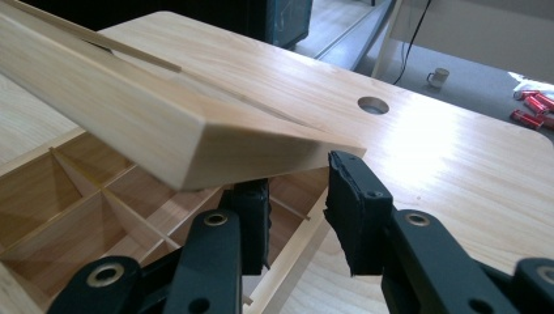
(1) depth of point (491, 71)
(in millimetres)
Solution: about 2080 millimetres
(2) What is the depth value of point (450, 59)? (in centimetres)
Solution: about 215.6 centimetres
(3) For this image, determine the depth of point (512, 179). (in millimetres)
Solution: about 352 millimetres
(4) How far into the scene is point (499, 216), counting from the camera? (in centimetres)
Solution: about 31.0 centimetres
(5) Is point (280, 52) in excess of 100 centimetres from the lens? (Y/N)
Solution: N
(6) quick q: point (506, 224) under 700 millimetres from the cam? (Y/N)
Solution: Y
